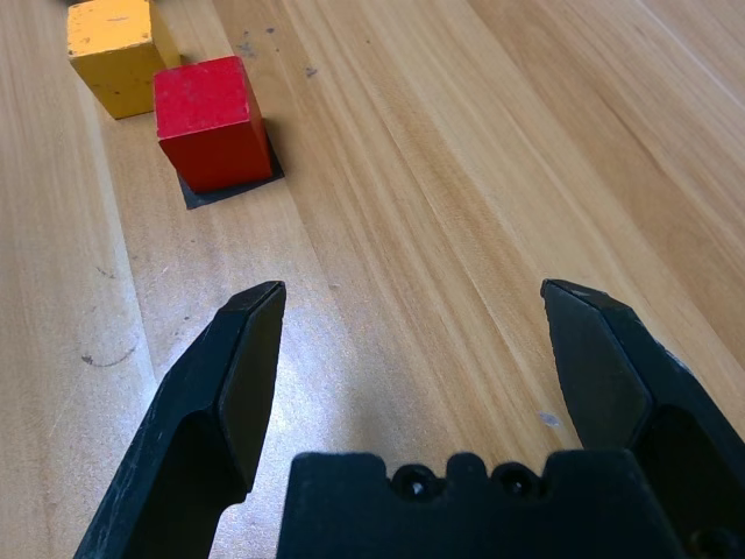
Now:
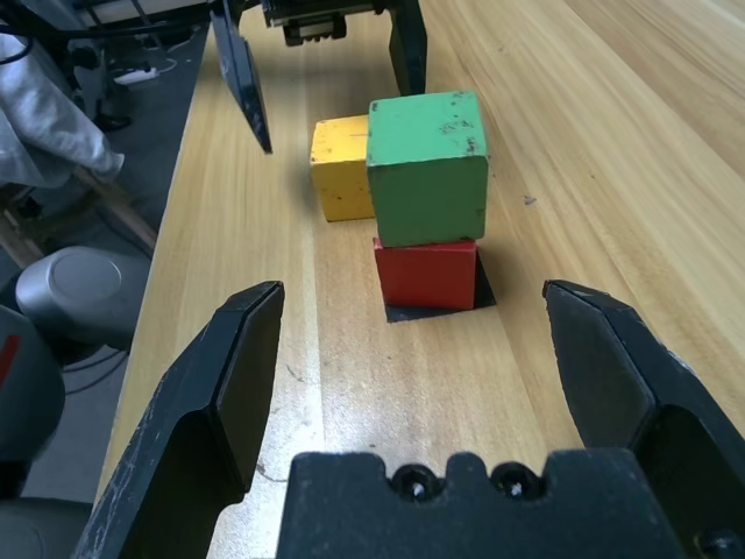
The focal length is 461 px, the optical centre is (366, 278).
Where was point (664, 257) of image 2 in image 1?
[424, 112]
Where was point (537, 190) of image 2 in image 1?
[318, 61]
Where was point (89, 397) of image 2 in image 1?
out of view
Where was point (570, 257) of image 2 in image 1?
[348, 123]
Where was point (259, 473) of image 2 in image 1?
[87, 364]
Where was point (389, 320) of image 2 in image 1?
[188, 208]
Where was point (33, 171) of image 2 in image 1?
out of view
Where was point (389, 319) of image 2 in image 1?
[188, 207]
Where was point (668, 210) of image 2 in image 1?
[430, 67]
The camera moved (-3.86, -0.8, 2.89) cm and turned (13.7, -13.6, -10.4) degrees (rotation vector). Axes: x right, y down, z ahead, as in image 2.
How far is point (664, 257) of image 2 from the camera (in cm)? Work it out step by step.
Match in image 1: (424, 112)
Lens distortion: small
Corrected for the turn = (424, 112) rotated by (-13.7, 13.6, 10.4) degrees = (555, 245)
Disparity in x = 555 - 664 = -109 px
Pixels from centre = 555 - 366 = 189 px
Depth = (focal length * move right - pixels from centre * move ahead) / disparity = (461 * (-3.86) - 189 * 2.89) / (-109) = (-1779.46 - 546.21) / (-109) = -2325.67 / (-109) = 21.3 cm
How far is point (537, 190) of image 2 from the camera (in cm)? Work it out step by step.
Match in image 1: (318, 61)
Lens distortion: small
Corrected for the turn = (318, 61) rotated by (-13.7, 13.6, 10.4) degrees = (455, 187)
Disparity in x = 455 - 537 = -82 px
Pixels from centre = 455 - 366 = 89 px
Depth = (focal length * move right - pixels from centre * move ahead) / disparity = (461 * (-3.86) - 89 * 2.89) / (-82) = (-1779.46 - 257.21) / (-82) = -2036.67 / (-82) = 24.8 cm
